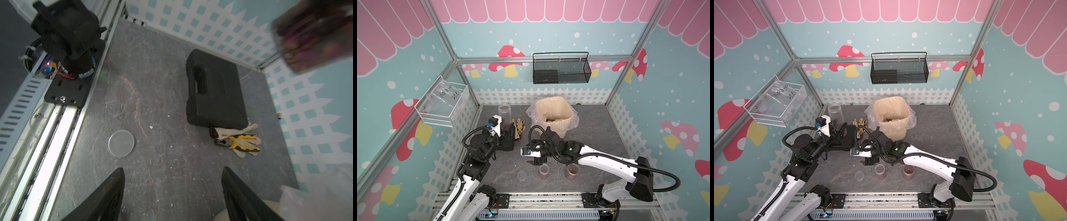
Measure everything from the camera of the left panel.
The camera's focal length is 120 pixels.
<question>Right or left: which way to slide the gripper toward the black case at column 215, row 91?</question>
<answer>Right.</answer>
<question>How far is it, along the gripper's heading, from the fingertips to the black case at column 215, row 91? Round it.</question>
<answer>11 inches.</answer>
